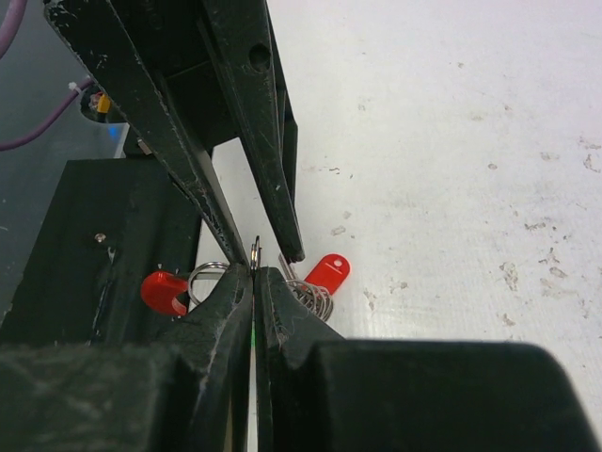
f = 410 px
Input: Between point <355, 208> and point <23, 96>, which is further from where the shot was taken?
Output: point <23, 96>
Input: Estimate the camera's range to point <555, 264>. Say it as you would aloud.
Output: three hundred four millimetres
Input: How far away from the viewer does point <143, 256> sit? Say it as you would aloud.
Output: three hundred seven millimetres
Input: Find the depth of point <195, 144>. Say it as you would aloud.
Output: one hundred fifty-nine millimetres
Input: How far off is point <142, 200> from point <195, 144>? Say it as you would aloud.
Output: two hundred one millimetres
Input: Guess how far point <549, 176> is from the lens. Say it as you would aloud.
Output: three hundred forty-eight millimetres
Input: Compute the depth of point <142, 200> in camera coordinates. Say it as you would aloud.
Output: three hundred thirty-seven millimetres
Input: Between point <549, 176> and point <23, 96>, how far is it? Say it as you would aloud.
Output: five hundred eighteen millimetres
